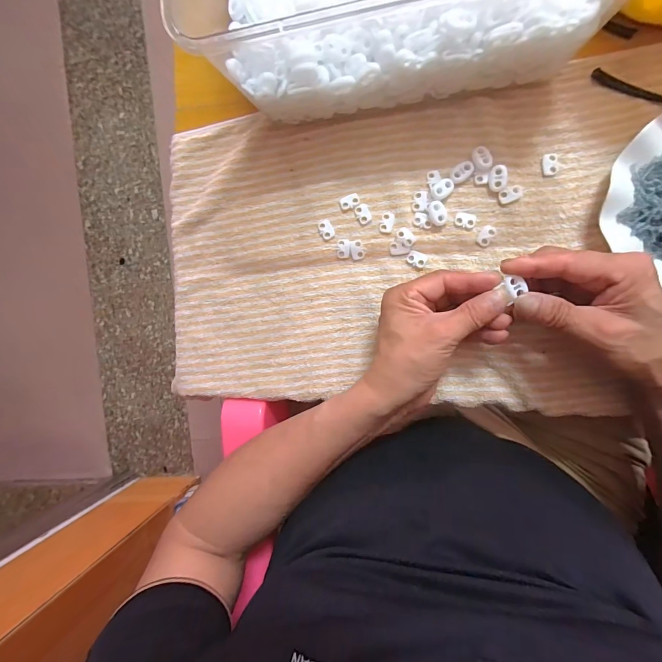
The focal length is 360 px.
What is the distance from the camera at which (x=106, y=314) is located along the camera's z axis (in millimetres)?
971

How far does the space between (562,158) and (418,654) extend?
0.381 m

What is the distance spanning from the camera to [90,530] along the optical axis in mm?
657

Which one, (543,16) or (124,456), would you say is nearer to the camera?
(543,16)

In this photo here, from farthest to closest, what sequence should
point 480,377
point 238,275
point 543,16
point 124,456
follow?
point 124,456
point 238,275
point 480,377
point 543,16

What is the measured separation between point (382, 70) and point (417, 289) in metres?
0.170

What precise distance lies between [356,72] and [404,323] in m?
0.199

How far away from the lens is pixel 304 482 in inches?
11.97

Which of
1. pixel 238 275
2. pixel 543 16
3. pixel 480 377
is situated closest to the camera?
pixel 543 16

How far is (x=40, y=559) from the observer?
57.6cm

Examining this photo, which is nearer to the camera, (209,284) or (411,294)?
(411,294)

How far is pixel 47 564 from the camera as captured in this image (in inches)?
21.99

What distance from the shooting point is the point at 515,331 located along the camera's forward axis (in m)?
0.323

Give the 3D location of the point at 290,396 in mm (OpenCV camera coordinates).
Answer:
(-41, 66, 360)

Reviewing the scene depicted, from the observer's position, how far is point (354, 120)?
35.5cm

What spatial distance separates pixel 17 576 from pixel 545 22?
35.70 inches

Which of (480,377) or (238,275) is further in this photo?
(238,275)

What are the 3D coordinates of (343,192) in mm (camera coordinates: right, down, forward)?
(12, -135, 347)

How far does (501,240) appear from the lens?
32.4 cm

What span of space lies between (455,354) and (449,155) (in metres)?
0.184

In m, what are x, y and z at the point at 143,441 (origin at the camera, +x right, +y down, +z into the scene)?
(-0.498, 0.293, 0.946)

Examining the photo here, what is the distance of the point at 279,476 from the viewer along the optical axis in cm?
30.2
